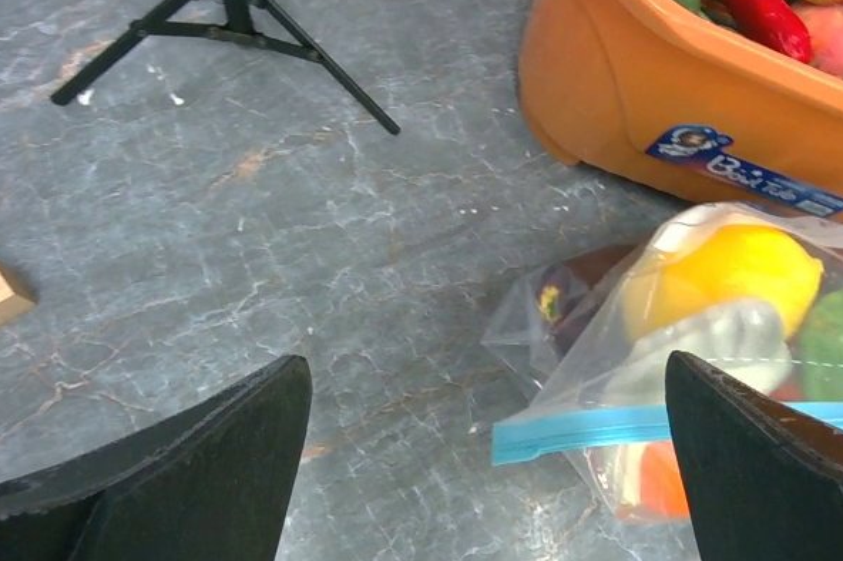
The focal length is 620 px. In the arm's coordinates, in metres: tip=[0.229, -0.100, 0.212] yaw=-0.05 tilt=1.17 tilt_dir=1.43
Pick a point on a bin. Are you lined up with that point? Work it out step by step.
Bin: pixel (632, 70)
Going straight down, the gripper lands at: (406, 426)
Offset right in the picture: about 0.087 m
Offset up in the picture: about 0.155 m
Picture right, in the arm's axes = (cos(yaw), sin(yaw)) = (cos(-0.05), sin(-0.05)) = (0.999, -0.050)
Picture up, in the arm's axes = (-sin(yaw), cos(yaw)) = (0.050, 0.999)
Move = offset right * picture right + offset up * picture up = 0.087 * (0.999, -0.050) + 0.155 * (0.050, 0.999) = (0.095, 0.150) m
New position = tip + move = (0.229, -0.100) + (0.095, 0.150) = (0.324, 0.050) m
Length of the move = sqrt(0.095^2 + 0.150^2) = 0.178 m
Lined up (within 0.02 m)? 0.178 >= 0.02, so no
